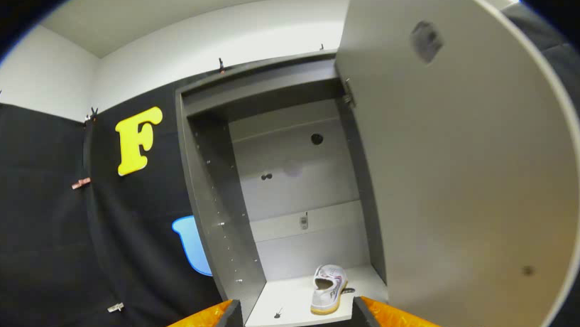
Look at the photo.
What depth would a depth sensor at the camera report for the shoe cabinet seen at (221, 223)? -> The distance between the lens and the shoe cabinet seen at (221, 223) is 50.2 cm.
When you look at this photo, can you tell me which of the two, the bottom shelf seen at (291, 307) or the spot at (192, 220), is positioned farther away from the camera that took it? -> Of the bottom shelf seen at (291, 307) and the spot at (192, 220), the one sitting further away is the spot at (192, 220).
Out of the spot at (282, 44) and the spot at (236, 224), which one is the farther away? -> Of the spot at (282, 44) and the spot at (236, 224), the more distant from the viewpoint is the spot at (282, 44).
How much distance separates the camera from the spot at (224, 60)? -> The distance from the camera to the spot at (224, 60) is 100.5 cm.
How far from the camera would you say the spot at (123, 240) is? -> The photo places the spot at (123, 240) at a depth of 78.1 cm.
